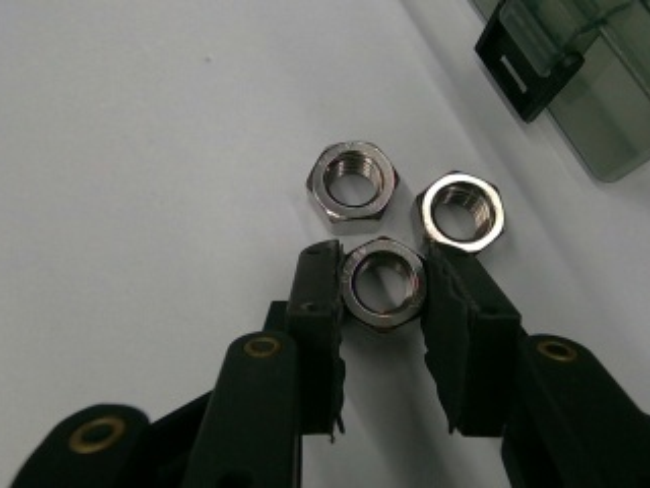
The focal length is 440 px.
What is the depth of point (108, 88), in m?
0.129
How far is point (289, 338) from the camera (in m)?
0.064
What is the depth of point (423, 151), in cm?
12.3
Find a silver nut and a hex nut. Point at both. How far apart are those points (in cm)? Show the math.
Silver nut: at (350, 157), depth ≈ 11.1 cm
Hex nut: at (382, 251), depth ≈ 9.1 cm
Gap in the image plane ≈ 2.4 cm
Depth gap = 11.1 - 9.1 = 2.0 cm
Distance = sqrt(gap in the image plane^2 + depth gap^2) = sqrt(2.4^2 + 2.0^2) = 3.1 cm
